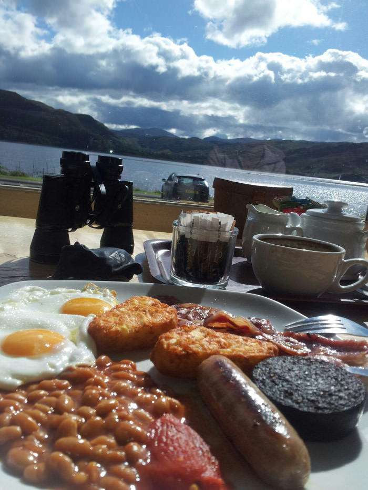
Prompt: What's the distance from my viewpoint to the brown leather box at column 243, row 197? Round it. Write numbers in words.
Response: one hundred three centimetres

